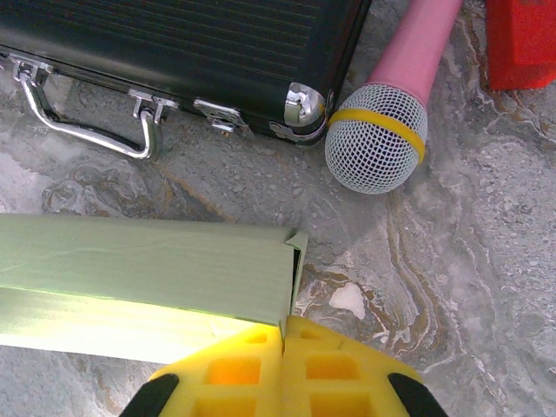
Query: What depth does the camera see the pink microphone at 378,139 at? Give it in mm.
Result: 159
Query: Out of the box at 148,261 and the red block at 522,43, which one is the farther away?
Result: red block
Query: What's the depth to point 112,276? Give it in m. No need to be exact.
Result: 0.08
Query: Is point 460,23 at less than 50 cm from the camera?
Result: yes
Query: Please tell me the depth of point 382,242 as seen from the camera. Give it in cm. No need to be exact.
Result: 20
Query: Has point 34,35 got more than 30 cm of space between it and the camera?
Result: no
